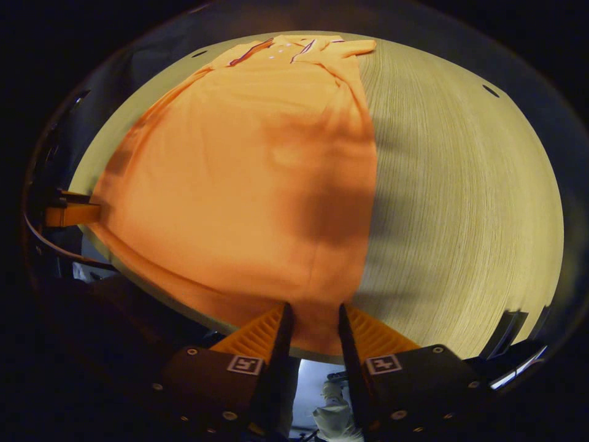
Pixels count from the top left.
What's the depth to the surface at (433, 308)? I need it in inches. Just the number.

4.4

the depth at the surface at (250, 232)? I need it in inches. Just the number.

5.5

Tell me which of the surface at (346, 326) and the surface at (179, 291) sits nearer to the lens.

surface at (346, 326)

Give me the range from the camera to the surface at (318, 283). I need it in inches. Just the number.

5.1

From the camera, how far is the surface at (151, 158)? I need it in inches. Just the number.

6.6

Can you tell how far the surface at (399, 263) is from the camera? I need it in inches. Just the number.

4.9

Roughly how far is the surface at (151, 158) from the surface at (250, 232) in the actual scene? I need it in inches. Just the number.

6.4

